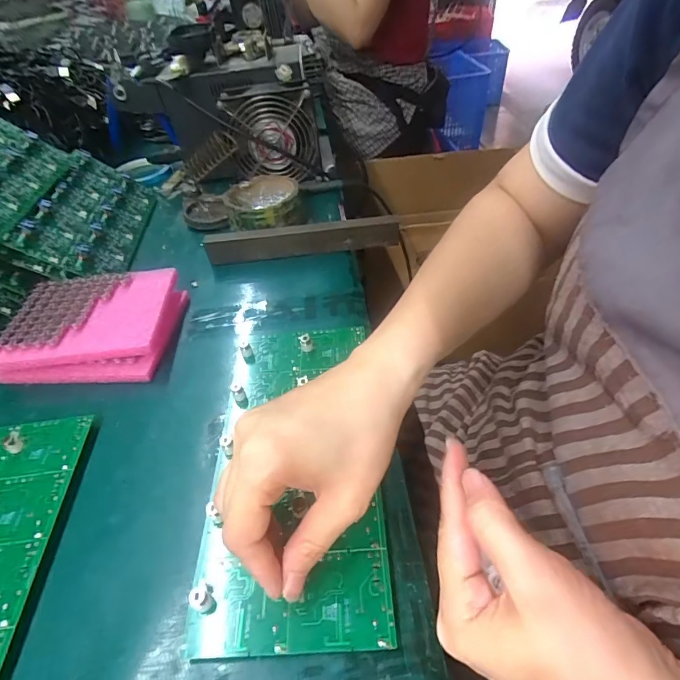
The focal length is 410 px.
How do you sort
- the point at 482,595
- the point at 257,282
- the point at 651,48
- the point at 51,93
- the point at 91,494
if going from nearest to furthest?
1. the point at 482,595
2. the point at 651,48
3. the point at 91,494
4. the point at 257,282
5. the point at 51,93

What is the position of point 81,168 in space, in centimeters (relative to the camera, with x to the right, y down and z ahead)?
(-32.3, -21.4, 51.6)

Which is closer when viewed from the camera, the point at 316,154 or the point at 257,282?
the point at 257,282

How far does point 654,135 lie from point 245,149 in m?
0.483

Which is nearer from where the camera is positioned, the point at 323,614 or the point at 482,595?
the point at 482,595

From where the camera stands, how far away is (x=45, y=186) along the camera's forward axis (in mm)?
457

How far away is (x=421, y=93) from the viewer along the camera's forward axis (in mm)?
1108

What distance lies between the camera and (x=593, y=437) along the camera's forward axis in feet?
0.734

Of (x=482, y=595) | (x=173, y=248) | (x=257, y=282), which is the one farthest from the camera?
(x=173, y=248)

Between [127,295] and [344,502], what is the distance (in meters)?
0.302

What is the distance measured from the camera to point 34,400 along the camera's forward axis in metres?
0.350

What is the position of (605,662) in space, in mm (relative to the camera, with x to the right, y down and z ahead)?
(91, 111, 142)

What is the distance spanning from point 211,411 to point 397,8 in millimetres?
1097

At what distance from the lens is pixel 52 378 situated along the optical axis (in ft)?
1.163

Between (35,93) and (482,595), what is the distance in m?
0.763

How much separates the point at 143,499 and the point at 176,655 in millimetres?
99

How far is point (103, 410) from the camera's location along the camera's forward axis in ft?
1.089

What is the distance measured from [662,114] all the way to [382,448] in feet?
0.682

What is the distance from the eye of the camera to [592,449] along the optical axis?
220 mm

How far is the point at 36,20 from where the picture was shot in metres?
1.060

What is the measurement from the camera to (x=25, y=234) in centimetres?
40.6

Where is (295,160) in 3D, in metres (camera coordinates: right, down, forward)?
(-0.061, -0.243, 0.560)

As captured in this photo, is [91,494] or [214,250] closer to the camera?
[91,494]
